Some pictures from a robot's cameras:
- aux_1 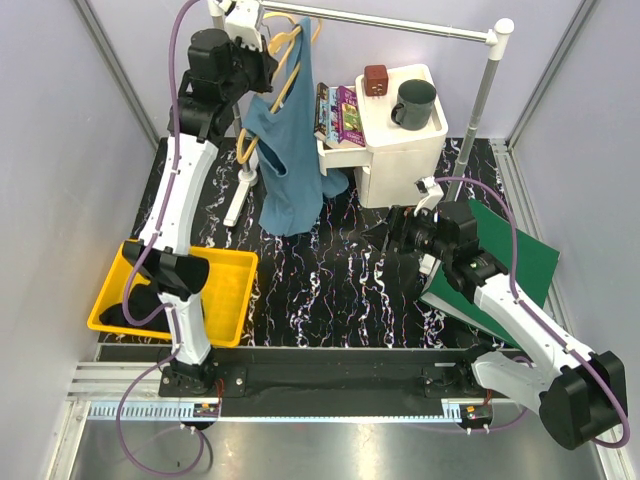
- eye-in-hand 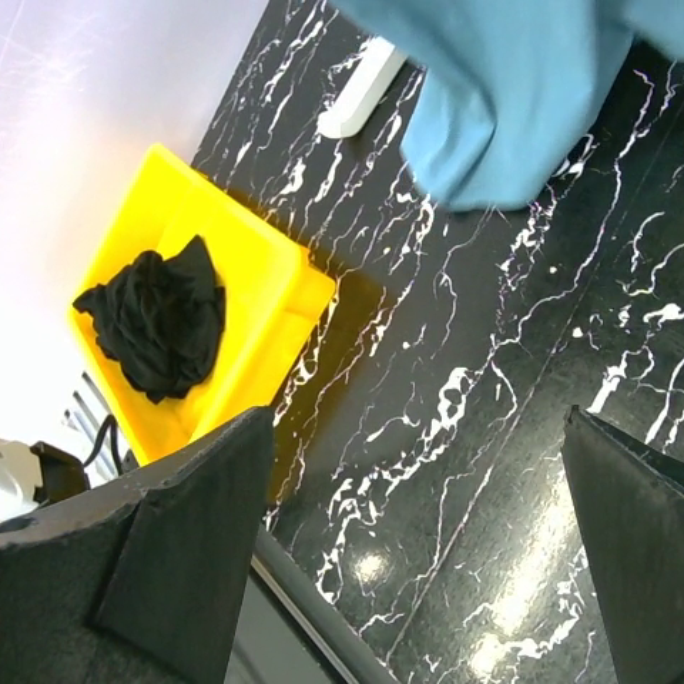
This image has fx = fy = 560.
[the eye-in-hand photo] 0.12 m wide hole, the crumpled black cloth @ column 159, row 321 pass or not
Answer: No
